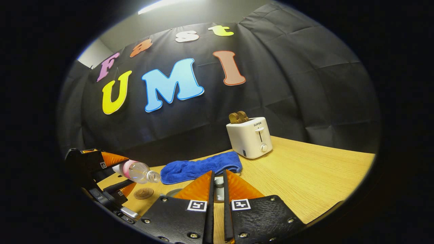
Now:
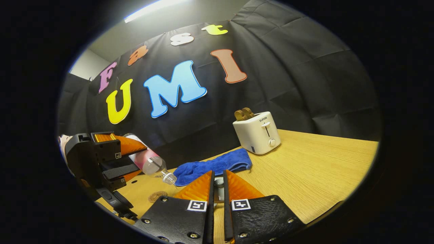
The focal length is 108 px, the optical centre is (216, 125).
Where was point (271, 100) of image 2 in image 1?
[267, 106]
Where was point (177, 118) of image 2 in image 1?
[170, 115]
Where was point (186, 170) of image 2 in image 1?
[175, 169]
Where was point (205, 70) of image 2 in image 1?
[205, 70]
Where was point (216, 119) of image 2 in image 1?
[210, 120]
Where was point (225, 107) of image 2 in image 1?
[221, 108]
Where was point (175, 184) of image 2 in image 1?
[162, 182]
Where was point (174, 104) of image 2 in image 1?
[169, 100]
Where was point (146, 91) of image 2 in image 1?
[143, 84]
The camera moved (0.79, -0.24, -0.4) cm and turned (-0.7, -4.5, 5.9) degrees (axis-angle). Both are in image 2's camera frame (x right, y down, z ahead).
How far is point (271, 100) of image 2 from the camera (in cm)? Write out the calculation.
Match in image 1: (267, 106)
Lens distortion: too large to triangulate
Depth by eye ≈ 62.6 cm
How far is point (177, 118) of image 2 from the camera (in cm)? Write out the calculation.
Match in image 1: (170, 115)
Lens distortion: small
Without the rotation = (170, 115) rotated by (0.7, 4.5, -5.9) degrees = (179, 118)
Disparity in x = 179 − 177 = 2 px, too small to triangulate
Depth by eye ≈ 58.0 cm
